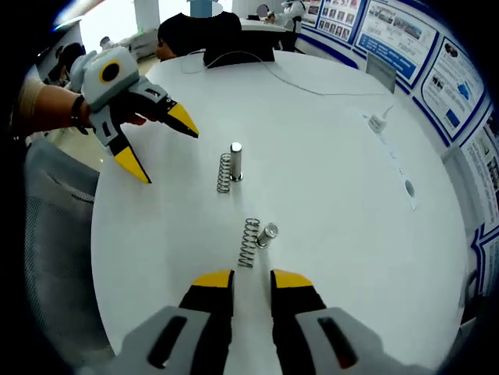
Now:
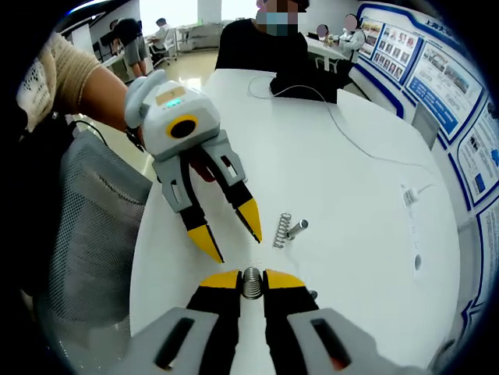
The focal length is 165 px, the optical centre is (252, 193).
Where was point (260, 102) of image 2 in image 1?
[194, 76]
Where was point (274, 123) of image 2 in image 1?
[208, 87]
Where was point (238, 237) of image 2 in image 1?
[178, 193]
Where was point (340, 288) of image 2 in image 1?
[320, 227]
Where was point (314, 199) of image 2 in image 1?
[258, 137]
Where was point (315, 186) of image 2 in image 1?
[257, 125]
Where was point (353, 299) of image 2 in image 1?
[344, 238]
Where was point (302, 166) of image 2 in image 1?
[239, 113]
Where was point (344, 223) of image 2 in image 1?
[300, 153]
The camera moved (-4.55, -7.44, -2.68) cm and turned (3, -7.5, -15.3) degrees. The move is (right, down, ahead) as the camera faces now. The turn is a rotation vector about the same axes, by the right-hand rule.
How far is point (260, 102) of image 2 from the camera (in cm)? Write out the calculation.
Match in image 1: (194, 76)
Lens distortion: too large to triangulate
Estimated depth ≈ 39.3 cm
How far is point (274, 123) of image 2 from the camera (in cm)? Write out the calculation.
Match in image 1: (208, 87)
Lens distortion: too large to triangulate
Estimated depth ≈ 35.3 cm
